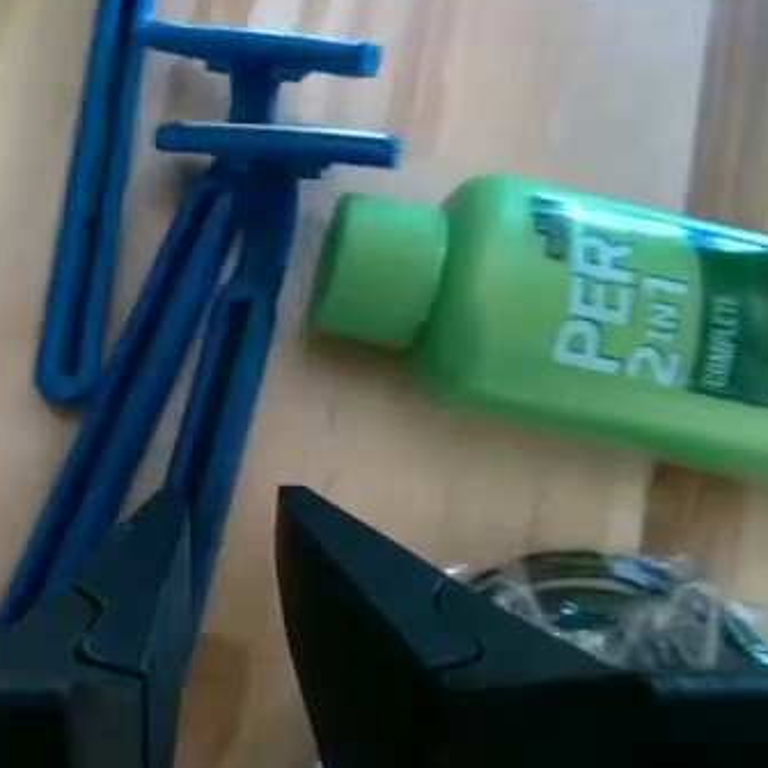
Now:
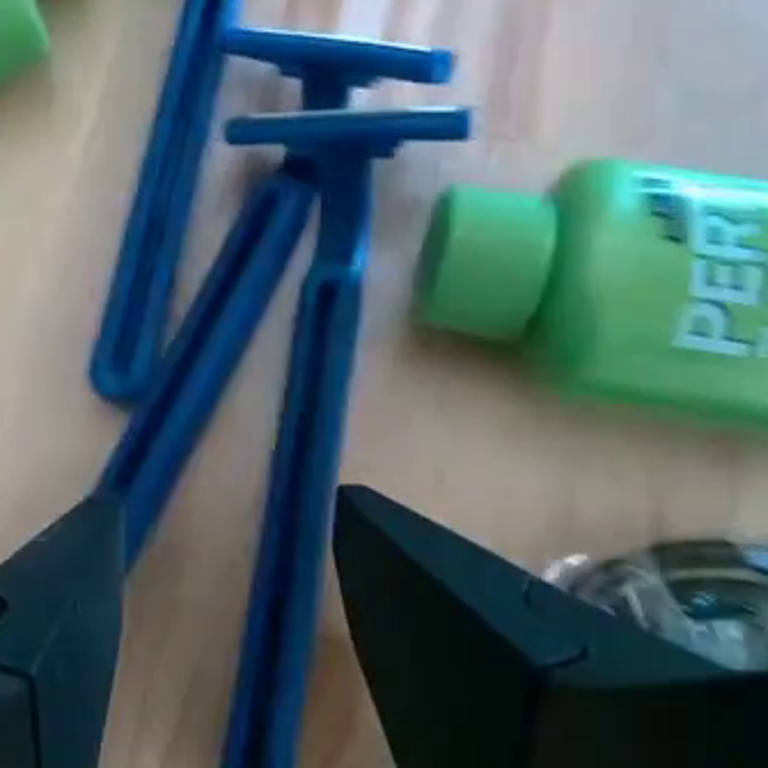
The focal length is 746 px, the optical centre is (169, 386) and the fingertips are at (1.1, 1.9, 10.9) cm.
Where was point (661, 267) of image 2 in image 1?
[543, 283]
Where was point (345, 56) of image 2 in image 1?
[272, 51]
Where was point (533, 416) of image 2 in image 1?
[420, 424]
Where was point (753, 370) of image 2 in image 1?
[621, 386]
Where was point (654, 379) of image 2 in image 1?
[533, 392]
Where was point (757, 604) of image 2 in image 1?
[618, 613]
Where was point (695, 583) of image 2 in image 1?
[564, 593]
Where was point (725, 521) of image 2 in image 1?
[595, 532]
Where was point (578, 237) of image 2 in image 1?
[468, 251]
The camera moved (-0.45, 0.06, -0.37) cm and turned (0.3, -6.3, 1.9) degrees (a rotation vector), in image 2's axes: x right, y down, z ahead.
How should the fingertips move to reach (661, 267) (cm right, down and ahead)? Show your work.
Match in image 1: (543, 283)
Lens distortion: small, but the point shifts too little to triangulate reliably
Depth ≈ 9.7 cm
Right of the camera = (x − centre x) × depth ÷ focal length = (661 − 169) × 9.7 ÷ 746 = 6.4 cm
Down from the camera = (y − centre y) × depth ÷ focal length = (267 − 386) × 9.7 ÷ 746 = -1.5 cm
From the fingertips = (right, down, depth) − fingertips = (6.4, -1.5, 9.7) − (1.1, 1.9, 10.9) = (5.3, -3.4, -1.2) cm
If I closed now, would that point be between the fingertips? no
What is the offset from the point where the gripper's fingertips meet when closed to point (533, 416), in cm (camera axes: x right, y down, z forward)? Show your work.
Match in image 1: (420, 424)
Lens distortion: small, but the point shifts too little to triangulate reliably
Depth ≈ 11.9 cm
Right of the camera = (x − centre x) × depth ÷ focal length = (533 − 169) × 11.9 ÷ 746 = 5.8 cm
Down from the camera = (y − centre y) × depth ÷ focal length = (416 − 386) × 11.9 ÷ 746 = 0.5 cm
From the fingertips = (right, down, depth) − fingertips = (5.8, 0.5, 11.9) − (1.1, 1.9, 10.9) = (4.7, -1.4, 1.0) cm
If I closed now, would that point be between the fingertips? maybe
